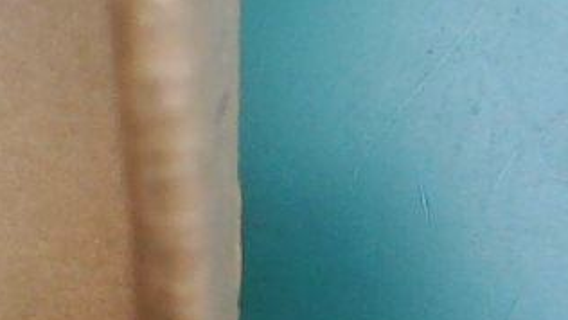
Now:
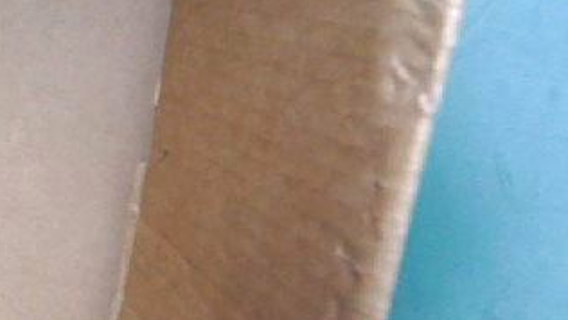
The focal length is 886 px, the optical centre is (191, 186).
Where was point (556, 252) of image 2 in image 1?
[459, 255]
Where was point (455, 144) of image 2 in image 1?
[393, 178]
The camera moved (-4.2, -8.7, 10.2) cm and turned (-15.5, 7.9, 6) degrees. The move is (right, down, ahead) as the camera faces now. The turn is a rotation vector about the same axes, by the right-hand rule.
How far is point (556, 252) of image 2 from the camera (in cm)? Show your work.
Same point in image 1: (459, 255)
Lens distortion: small
With the camera's turn undone = (459, 255) rotated by (15.5, -7.9, -6) degrees = (327, -7)
Shift in y = -7 - 252 = -259 px
Pixels from centre = -7 - 186 = -193 px
Depth = (focal length * move down - pixels from centre * move ahead) / shift = (886 * (-8.7) - (-193) * 10.2) / (-259) = (-7708.2 - (-1968.6)) / (-259) = -5739.6 / (-259) = 22.2 cm
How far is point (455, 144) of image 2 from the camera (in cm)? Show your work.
Same point in image 1: (393, 178)
Lens distortion: small
With the camera's turn undone = (393, 178) rotated by (15.5, -7.9, -6) degrees = (258, -81)
Shift in y = -81 - 144 = -225 px
Pixels from centre = -81 - 186 = -267 px
Depth = (focal length * move down - pixels from centre * move ahead) / shift = (886 * (-8.7) - (-267) * 10.2) / (-225) = (-7708.2 - (-2723.4)) / (-225) = -4984.8 / (-225) = 22.2 cm
